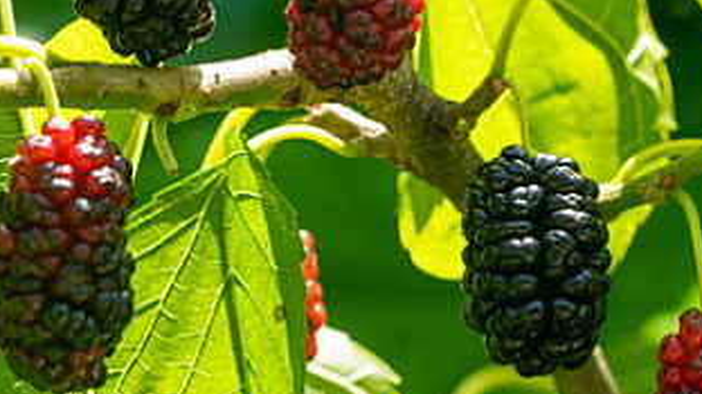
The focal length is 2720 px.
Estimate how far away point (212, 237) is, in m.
0.270
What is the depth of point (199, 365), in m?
0.267
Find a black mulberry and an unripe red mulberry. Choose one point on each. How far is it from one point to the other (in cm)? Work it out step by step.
Black mulberry: at (534, 262), depth ~ 26.2 cm
Unripe red mulberry: at (61, 255), depth ~ 23.8 cm
Gap across the image ~ 4.2 cm
Depth gap = 26.2 - 23.8 = 2.4 cm
Total distance = sqrt(gap across the image**2 + depth gap**2) = sqrt(4.2**2 + 2.4**2) = 4.8 cm
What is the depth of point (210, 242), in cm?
27.0
